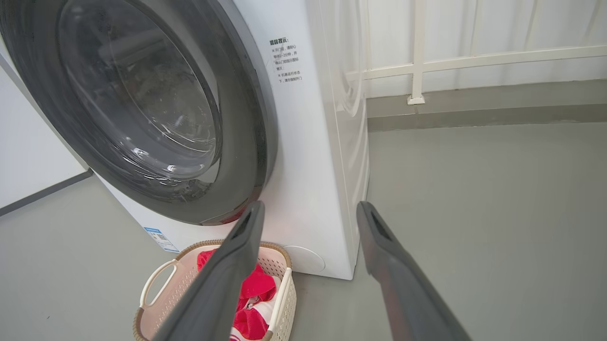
Input: Estimate how far from the lens the white railing located at (417, 62) is.
[A] 37.6 inches
[B] 24.0 inches
Output: A
Input: Estimate the distance from the camera to the surface at (427, 77).
[A] 41.5 inches
[B] 28.2 inches
Output: A
Input: I want to know how far the surface at (323, 74) is from the camera.
[A] 19.8 inches
[B] 11.2 inches
Output: B
Input: What's the range from the camera to the surface at (118, 37)?
[A] 12.7 inches
[B] 22.0 inches
Output: A
Input: The surface at (380, 150) and the surface at (265, 282): which one is nearer to the camera?
[A] the surface at (265, 282)
[B] the surface at (380, 150)
Output: A
Input: From this vantage point, how far off is the surface at (547, 231)?
[A] 29.3 inches
[B] 19.4 inches
[C] 8.4 inches
[D] 12.8 inches
Output: B
